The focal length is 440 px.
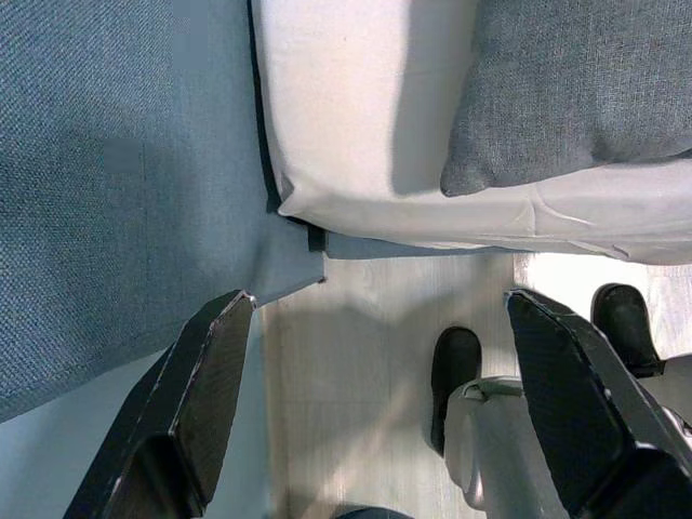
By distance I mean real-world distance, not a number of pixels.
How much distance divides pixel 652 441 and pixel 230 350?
0.077 m

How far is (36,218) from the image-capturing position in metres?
0.126

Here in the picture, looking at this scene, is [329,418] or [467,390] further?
[329,418]

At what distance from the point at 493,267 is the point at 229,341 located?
634 mm

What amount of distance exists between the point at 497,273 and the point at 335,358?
0.953 ft

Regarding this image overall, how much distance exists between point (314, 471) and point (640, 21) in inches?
28.25

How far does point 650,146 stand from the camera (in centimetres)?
20.2

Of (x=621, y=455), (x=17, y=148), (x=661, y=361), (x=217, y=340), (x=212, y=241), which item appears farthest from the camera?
(x=661, y=361)

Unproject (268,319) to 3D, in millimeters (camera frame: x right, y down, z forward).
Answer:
(-129, 108, 708)

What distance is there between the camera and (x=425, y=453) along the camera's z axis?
686 mm

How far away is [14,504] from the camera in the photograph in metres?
0.223

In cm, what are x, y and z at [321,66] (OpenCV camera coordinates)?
(-1.8, -13.0, 30.4)

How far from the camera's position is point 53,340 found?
0.429 feet

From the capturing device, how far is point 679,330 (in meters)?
0.637

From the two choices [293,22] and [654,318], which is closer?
[293,22]

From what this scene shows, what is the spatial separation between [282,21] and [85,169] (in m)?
0.217

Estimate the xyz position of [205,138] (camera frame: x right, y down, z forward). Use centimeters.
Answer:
(-8.0, -6.4, 24.4)

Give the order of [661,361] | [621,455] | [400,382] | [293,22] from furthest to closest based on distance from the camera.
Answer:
1. [400,382]
2. [661,361]
3. [293,22]
4. [621,455]

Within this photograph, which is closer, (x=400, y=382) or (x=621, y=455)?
(x=621, y=455)

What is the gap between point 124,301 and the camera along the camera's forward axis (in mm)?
167

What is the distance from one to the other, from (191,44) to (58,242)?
14.4 cm

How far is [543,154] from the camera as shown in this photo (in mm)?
218

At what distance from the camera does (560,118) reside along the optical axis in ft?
0.672
